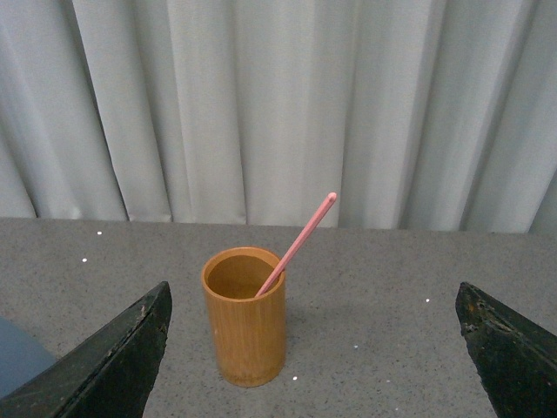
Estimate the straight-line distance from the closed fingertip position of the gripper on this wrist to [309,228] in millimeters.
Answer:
210

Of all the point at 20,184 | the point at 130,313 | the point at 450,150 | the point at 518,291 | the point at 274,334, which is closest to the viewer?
the point at 130,313

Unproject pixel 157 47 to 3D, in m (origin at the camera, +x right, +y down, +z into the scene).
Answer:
(-0.182, -0.248, 0.514)

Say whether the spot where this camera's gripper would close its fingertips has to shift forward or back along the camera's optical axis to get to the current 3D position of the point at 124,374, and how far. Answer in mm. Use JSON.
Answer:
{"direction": "back", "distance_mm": 26}

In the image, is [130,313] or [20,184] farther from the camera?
[20,184]

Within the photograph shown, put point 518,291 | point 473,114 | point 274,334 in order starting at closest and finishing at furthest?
point 274,334 → point 518,291 → point 473,114

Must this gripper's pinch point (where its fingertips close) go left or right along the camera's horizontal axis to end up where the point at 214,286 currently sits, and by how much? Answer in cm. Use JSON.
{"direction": "left", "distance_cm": 7.4}

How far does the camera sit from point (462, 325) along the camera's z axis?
0.097 metres

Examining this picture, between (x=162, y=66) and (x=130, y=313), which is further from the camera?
(x=162, y=66)

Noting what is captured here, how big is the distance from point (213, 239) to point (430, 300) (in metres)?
0.352

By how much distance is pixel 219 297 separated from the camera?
31.0 centimetres

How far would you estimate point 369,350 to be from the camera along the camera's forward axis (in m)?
0.408

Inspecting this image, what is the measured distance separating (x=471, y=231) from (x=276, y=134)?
0.430 metres

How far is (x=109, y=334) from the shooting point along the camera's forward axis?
0.075m

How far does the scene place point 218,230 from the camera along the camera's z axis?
622 millimetres

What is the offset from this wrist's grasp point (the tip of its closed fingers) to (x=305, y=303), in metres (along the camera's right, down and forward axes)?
(0.028, 0.101, 0.373)

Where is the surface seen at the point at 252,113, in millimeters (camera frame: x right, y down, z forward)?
(-42, -159, 553)

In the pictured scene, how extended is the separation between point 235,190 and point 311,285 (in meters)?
0.214

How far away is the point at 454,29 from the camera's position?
1.641 feet

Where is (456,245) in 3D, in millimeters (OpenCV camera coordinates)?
(305, 55, 592)

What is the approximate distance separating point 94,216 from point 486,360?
2.273ft

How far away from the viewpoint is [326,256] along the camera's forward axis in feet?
1.845

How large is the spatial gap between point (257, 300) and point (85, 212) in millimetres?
489

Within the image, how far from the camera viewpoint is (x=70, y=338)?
0.423 meters

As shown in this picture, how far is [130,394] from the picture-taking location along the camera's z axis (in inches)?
3.06

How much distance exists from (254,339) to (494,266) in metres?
0.422

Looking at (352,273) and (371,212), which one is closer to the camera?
(352,273)
